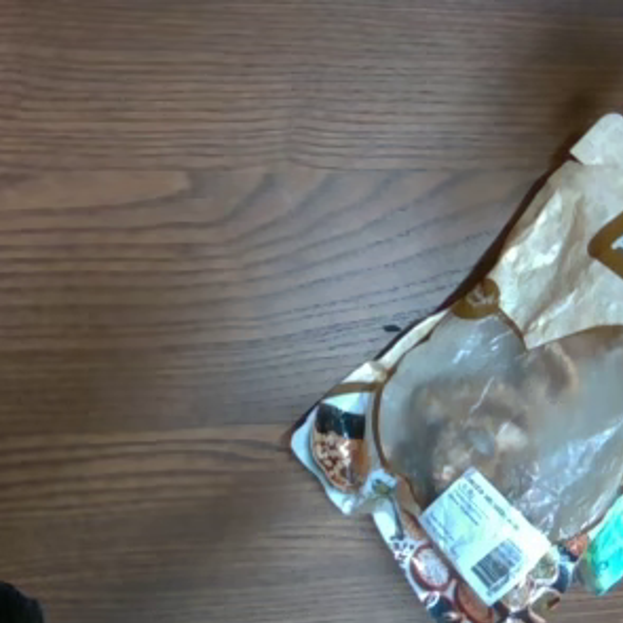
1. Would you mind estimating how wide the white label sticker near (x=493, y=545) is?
Approximately 4.8 cm
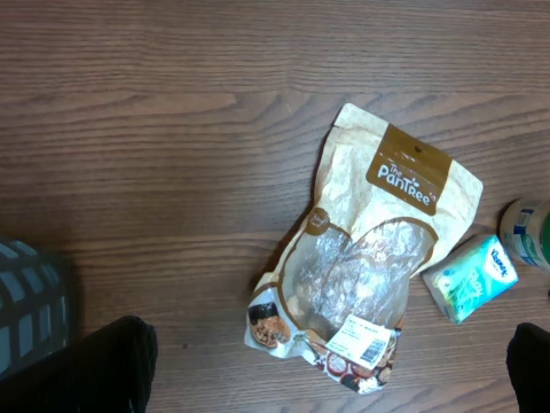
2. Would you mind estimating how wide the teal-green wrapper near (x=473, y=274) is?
Approximately 5.2 cm
